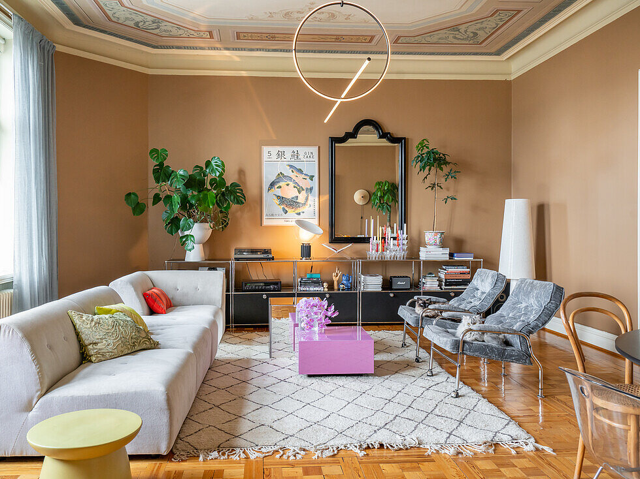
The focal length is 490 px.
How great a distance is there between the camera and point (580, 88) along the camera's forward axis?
5.06 meters

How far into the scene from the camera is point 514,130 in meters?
6.46

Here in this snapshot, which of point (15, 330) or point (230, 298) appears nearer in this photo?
point (15, 330)

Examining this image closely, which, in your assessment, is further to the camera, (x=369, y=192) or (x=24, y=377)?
(x=369, y=192)

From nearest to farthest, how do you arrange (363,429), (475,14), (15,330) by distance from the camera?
(15,330) → (363,429) → (475,14)

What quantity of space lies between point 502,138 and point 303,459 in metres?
5.36

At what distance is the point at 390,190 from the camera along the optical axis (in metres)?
6.37

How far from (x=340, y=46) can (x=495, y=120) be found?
7.63ft

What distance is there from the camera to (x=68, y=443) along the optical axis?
1986 millimetres

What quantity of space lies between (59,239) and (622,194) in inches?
225

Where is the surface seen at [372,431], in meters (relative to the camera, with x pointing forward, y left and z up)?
(2.87, -0.31, -1.13)

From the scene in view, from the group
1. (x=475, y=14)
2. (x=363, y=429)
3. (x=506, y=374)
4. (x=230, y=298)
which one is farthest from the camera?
(x=230, y=298)

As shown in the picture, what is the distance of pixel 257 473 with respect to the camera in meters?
2.41

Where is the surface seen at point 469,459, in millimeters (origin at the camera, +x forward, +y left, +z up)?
(2535, -787, -1159)

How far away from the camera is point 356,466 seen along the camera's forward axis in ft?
8.09

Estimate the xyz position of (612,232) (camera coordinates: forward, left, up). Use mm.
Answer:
(4610, -2816, 66)

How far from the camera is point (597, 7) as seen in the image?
4676 millimetres

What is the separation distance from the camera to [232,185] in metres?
5.91

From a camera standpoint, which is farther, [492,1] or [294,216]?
[294,216]

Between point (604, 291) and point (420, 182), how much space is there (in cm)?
260

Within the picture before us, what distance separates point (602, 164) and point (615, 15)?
1378 millimetres

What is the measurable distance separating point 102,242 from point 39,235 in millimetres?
1171

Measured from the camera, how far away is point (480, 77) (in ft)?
21.2
